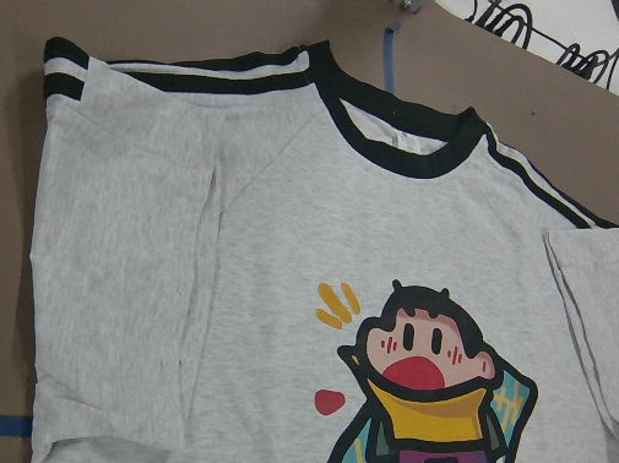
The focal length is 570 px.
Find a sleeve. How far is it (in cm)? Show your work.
Location: (128, 201)
Opposite edges: (32, 263), (212, 278)
Size in pixels = √((212 - 32)² + (278 - 263)²) = 181 px
Real size ≈ 10.5 cm
Depth = focal length · real size / size in pixels = 570 · 10.5 / 181 = 33.1 cm
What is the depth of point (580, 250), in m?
0.531
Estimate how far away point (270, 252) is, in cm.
37.4
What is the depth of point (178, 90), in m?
0.375
